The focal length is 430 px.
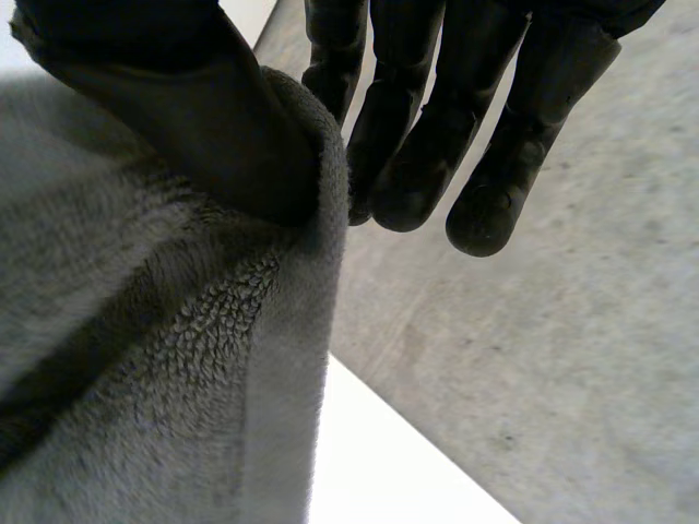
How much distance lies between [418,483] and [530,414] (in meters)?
0.18

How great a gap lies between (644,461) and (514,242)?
300 millimetres

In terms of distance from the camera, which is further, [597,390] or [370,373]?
[370,373]

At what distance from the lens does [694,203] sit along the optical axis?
1.643 feet

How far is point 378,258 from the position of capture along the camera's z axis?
2.294 ft

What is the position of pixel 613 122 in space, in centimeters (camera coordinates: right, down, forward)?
(34.6, -17.6, 55.1)

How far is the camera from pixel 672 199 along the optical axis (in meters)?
0.51

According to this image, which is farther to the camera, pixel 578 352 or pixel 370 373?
pixel 370 373

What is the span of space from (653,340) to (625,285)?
0.07 m

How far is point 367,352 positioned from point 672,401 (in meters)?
0.40

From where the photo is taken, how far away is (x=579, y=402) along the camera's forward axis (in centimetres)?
53.7

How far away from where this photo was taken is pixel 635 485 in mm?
500

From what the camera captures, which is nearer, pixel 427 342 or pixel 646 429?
pixel 646 429

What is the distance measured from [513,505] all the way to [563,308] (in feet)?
0.88

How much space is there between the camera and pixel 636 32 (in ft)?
1.81

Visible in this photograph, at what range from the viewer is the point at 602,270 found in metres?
0.54

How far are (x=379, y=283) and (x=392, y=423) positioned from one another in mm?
211

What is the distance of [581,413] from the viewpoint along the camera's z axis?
535 millimetres

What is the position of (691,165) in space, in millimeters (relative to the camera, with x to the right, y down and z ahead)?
(411, -111, 506)

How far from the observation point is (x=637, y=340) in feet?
1.69

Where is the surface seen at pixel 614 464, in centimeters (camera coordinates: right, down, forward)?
(32.3, 24.8, 51.2)
